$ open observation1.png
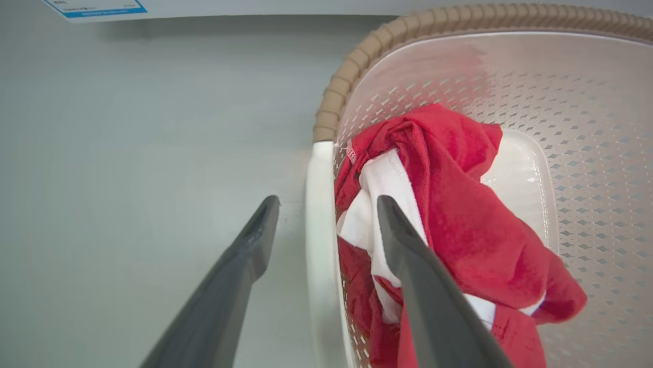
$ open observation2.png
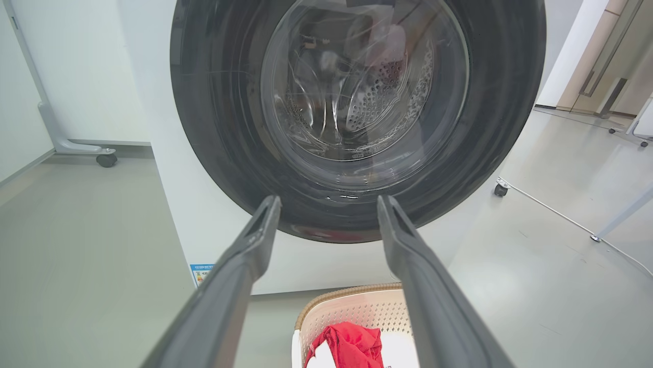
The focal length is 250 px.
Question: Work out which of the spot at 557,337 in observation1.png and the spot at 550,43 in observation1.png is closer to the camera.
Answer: The spot at 550,43 in observation1.png.

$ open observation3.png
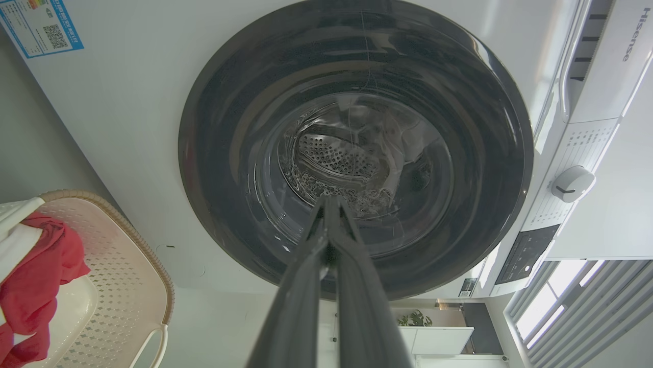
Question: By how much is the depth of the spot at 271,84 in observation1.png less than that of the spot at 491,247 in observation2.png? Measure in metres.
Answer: 0.639m.

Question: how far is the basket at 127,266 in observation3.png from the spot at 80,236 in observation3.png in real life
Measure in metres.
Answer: Approx. 0.093m.

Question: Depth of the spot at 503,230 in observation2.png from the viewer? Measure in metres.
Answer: Approx. 0.965m.

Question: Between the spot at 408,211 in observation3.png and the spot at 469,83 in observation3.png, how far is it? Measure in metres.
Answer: Approx. 0.223m.

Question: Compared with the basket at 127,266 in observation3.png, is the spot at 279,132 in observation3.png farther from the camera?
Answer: No.

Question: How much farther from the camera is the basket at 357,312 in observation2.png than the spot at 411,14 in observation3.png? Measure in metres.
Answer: 0.279m.

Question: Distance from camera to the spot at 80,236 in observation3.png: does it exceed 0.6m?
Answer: No.

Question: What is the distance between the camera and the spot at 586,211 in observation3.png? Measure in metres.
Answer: Approx. 0.377m.

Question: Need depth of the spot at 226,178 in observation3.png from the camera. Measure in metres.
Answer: Approx. 0.389m.

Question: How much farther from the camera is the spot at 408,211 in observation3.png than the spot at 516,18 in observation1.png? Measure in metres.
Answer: 0.293m.

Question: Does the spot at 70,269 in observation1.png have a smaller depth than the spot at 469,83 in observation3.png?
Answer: Yes.

